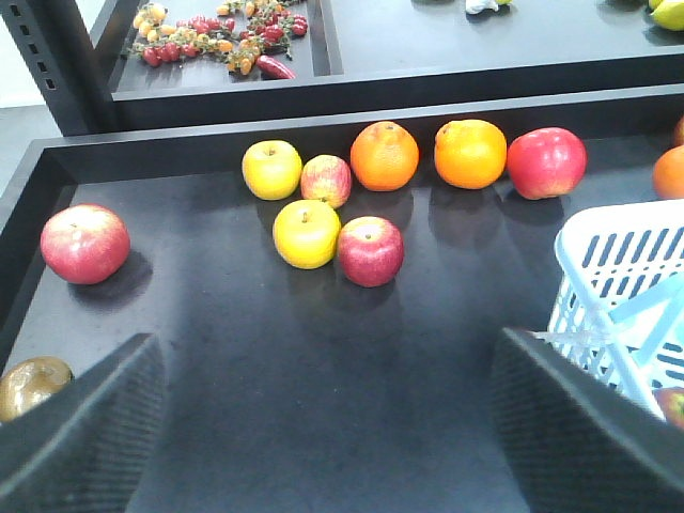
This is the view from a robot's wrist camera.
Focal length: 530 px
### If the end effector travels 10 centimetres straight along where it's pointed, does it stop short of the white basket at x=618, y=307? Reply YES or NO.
YES.

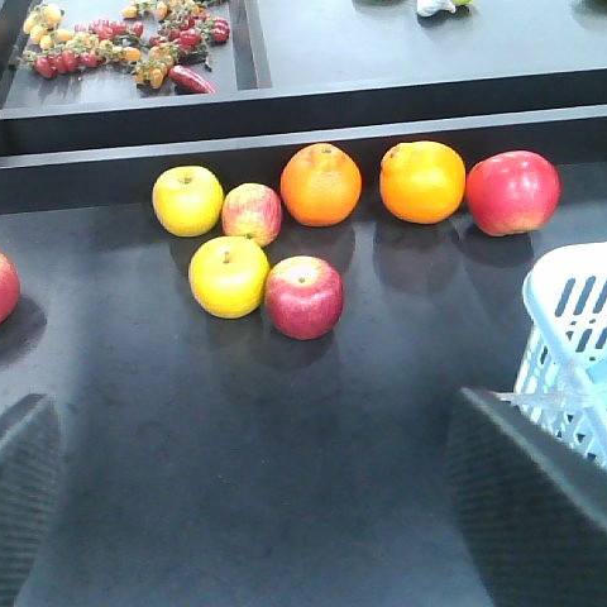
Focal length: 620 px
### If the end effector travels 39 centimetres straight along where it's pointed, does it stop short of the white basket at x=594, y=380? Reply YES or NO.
NO.

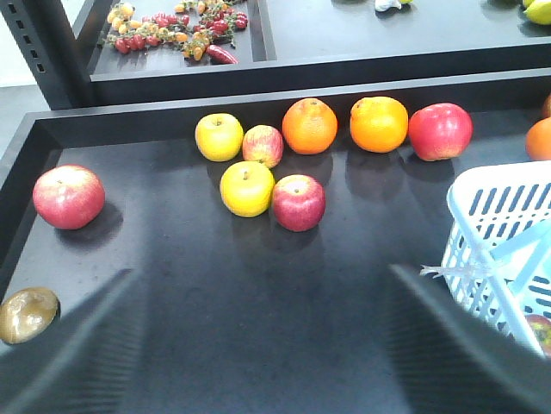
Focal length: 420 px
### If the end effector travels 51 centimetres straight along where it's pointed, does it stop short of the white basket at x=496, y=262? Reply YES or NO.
NO.

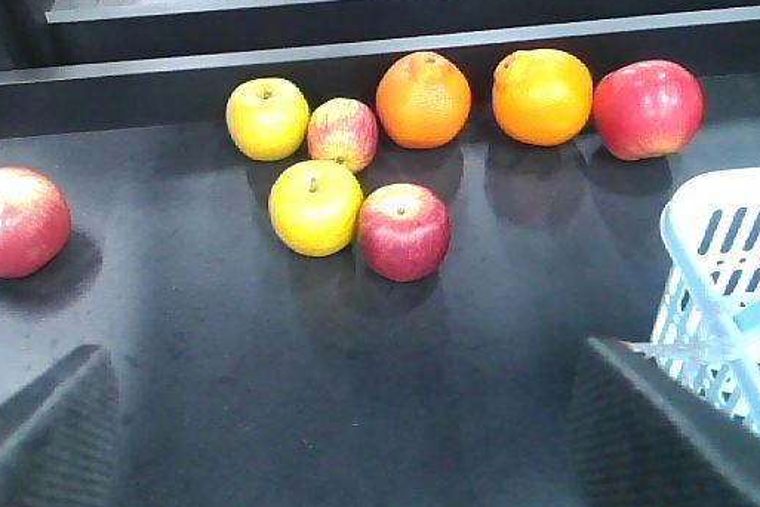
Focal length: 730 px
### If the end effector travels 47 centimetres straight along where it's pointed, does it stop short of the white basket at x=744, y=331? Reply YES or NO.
NO.

